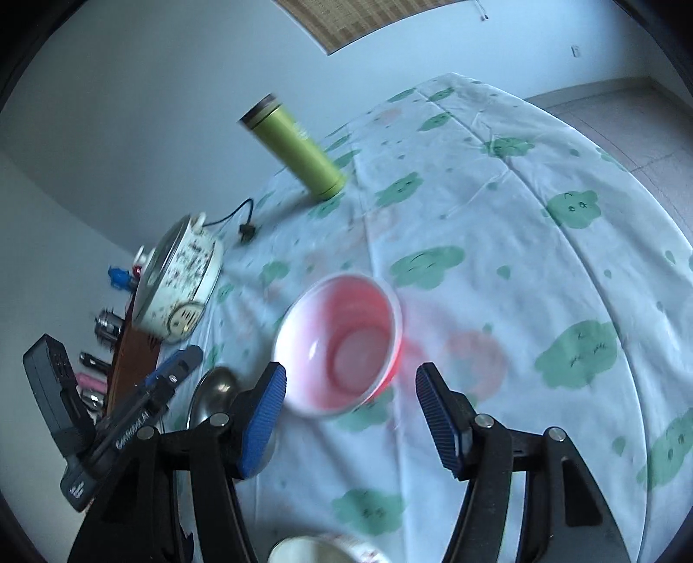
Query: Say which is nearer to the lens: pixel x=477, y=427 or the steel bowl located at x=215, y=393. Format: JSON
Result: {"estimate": "pixel x=477, y=427"}
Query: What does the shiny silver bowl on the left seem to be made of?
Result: Metal, probably stainless steel
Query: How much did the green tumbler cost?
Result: Can't tell from the photo
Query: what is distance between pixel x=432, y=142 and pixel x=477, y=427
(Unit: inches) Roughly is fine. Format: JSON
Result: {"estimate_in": 15}
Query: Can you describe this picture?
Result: A gripper reaches over a table with a cloud-patterned cloth, holding a pink bowl, a metal bowl, a green tumbler and a patterned electric cooker.
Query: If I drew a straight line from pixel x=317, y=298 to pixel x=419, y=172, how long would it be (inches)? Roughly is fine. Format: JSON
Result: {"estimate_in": 8}
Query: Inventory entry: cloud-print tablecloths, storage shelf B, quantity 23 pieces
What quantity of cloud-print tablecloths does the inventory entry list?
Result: 23 pieces
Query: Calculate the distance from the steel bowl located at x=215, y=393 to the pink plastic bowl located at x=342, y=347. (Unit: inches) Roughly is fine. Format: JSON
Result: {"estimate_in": 6}
